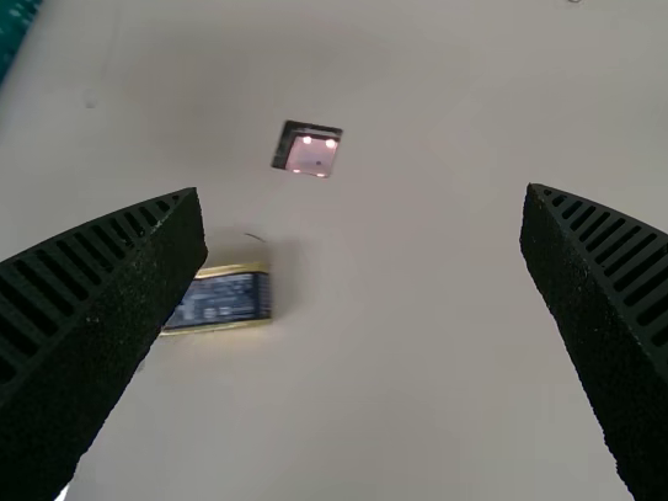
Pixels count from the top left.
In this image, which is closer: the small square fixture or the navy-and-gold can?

The navy-and-gold can.

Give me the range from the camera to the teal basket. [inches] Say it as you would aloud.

Twenty-three inches.

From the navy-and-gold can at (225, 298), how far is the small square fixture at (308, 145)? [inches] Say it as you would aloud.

Seven inches.

